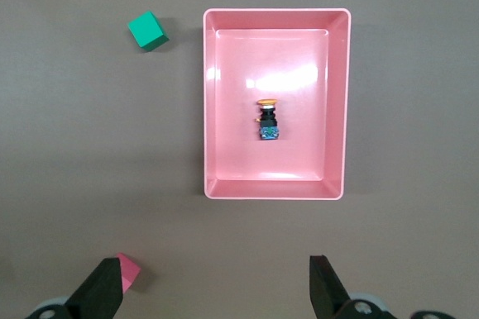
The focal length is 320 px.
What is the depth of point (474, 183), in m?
0.642
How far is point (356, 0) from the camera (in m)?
0.602
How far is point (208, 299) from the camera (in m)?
0.696
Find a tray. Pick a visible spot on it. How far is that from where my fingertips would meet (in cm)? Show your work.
Where the fingertips would meet: at (216, 261), depth ~ 16.4 cm
Tray: at (276, 15), depth ~ 54.9 cm
Forward = object depth - fingertip depth = 54.9 - 16.4 = 38.5 cm
Right of the fingertips ~ 7.9 cm
Down from the fingertips ~ -28.3 cm
Straight-line distance = sqrt(forward**2 + right**2 + down**2) = sqrt(38.5**2 + 7.9**2 + (-28.3)**2) = 48.4 cm
